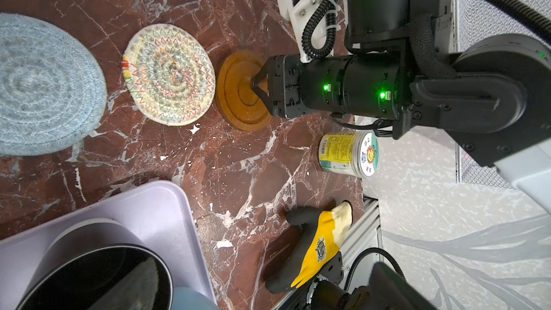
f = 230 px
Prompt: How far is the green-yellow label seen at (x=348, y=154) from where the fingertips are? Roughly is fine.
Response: 36 centimeters

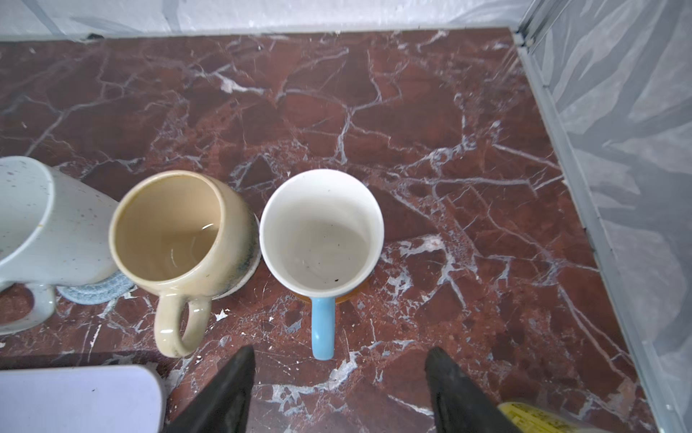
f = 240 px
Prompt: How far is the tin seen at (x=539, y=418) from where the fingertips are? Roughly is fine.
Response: 21 centimeters

